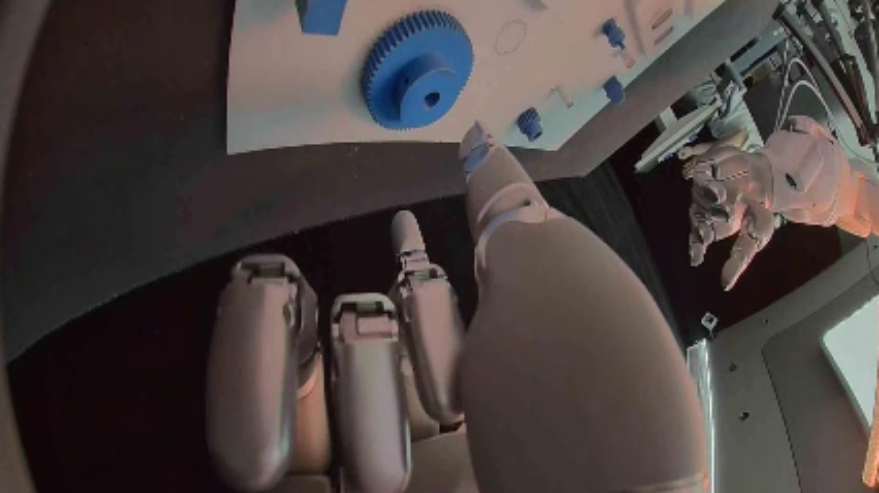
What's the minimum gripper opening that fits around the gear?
about 56mm
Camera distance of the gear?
about 112mm
